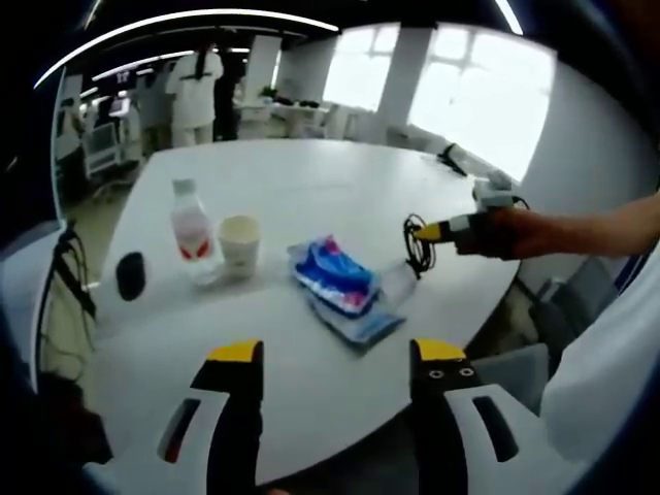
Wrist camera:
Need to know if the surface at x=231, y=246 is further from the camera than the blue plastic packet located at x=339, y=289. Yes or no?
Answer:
no
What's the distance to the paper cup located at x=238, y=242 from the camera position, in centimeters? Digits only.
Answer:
28.1
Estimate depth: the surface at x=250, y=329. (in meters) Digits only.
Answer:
0.273
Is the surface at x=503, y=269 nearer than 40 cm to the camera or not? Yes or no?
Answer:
no
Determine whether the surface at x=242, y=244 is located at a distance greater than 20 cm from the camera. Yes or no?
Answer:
yes
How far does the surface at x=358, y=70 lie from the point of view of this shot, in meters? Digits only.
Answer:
3.099
